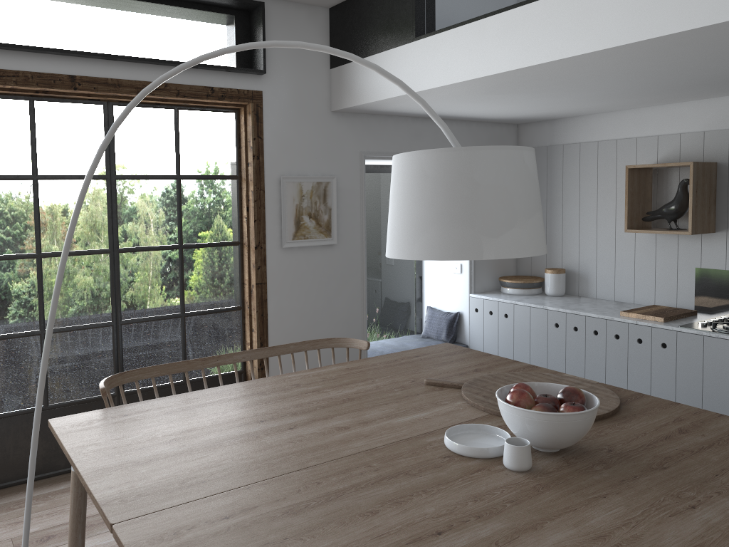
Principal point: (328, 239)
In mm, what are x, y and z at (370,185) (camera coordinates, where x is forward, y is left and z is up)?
(5285, -354, 455)

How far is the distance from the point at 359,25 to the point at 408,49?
54 centimetres

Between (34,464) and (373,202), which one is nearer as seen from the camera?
(34,464)

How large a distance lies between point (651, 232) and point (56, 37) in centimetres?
383

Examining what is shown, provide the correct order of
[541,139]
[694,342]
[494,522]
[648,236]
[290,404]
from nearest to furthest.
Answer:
[494,522] → [290,404] → [694,342] → [648,236] → [541,139]

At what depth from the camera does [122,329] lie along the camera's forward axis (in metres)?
3.77

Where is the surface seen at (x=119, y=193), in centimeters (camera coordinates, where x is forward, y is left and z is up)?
(372, 124, 27)

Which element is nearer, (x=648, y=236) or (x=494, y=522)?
(x=494, y=522)

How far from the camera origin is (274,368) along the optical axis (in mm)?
4184

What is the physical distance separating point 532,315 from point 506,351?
15.8 inches

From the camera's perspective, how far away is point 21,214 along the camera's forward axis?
3.44m

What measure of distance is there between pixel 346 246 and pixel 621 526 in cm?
305

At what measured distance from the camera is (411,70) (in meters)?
3.61

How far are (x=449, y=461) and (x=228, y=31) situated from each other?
3.08 meters

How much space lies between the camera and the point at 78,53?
11.1 ft

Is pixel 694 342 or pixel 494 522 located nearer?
pixel 494 522

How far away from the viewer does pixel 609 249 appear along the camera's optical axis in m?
4.70

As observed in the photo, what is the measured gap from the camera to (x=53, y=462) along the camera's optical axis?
3594mm

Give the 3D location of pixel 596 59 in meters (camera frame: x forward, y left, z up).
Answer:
(2.80, -1.19, 0.80)

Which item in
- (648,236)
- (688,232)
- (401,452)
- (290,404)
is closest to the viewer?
(401,452)

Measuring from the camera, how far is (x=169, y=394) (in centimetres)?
395

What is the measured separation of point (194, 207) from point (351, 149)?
119cm

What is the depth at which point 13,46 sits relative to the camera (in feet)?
10.5
